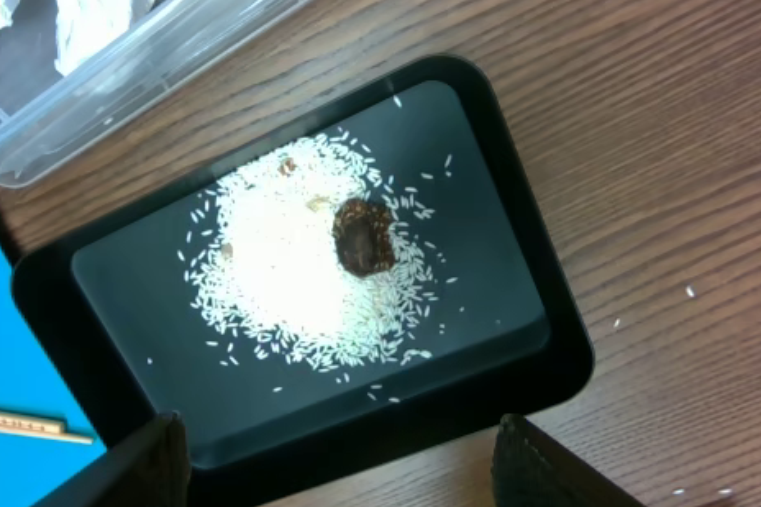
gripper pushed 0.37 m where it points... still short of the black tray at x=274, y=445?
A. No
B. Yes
A. No

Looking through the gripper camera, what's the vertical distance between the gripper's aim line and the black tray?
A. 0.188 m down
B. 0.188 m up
A. 0.188 m down

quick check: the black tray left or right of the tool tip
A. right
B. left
B. left

